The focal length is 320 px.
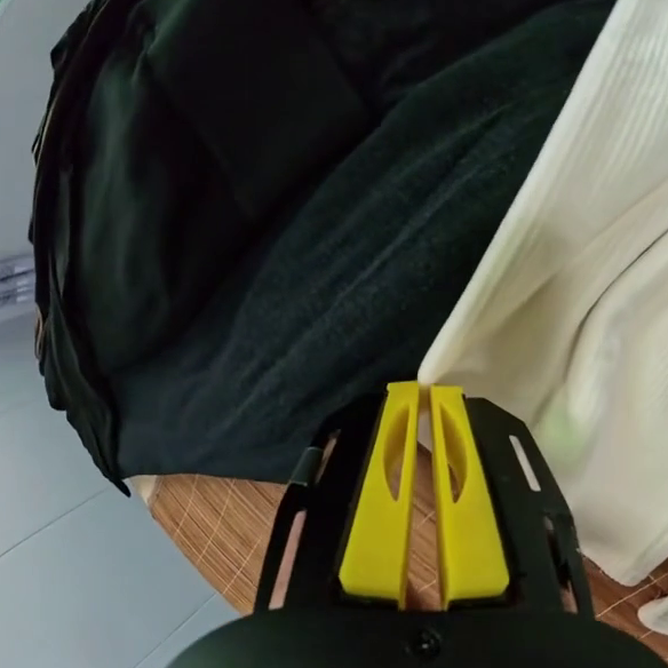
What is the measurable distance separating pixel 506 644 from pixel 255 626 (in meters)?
0.046

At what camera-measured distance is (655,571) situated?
0.090m

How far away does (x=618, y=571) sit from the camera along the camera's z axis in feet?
0.339

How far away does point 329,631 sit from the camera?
41mm

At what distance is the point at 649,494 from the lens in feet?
0.318

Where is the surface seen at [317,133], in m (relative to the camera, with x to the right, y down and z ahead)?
(-0.014, -0.101, 0.150)

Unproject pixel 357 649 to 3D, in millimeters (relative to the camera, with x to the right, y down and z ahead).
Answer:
(0, 52, 37)

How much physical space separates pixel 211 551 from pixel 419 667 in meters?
0.383

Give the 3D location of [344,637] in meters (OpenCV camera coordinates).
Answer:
(-0.002, 0.051, 0.039)

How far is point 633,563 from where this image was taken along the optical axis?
98 mm

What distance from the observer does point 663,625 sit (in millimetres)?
71

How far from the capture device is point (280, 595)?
0.055m

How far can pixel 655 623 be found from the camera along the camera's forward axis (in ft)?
0.250

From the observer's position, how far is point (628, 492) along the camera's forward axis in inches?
4.14
